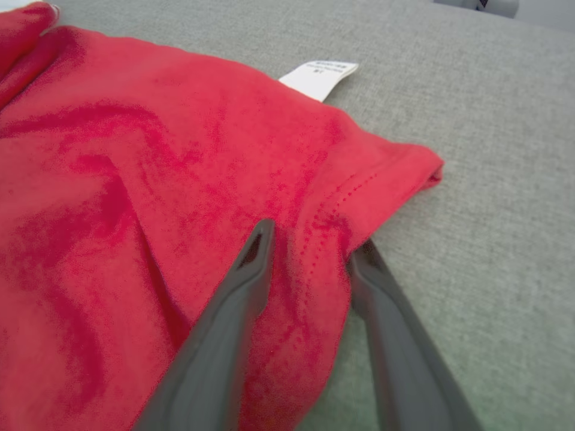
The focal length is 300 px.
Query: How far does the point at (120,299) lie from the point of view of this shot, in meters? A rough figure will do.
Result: 0.10m.
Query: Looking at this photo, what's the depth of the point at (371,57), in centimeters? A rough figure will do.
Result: 14cm.
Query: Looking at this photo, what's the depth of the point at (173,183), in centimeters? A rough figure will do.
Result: 12cm.
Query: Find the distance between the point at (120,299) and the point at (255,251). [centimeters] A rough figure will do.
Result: 5cm.
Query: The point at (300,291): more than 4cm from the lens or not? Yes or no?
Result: Yes.
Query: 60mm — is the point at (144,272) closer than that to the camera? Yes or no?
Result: No.
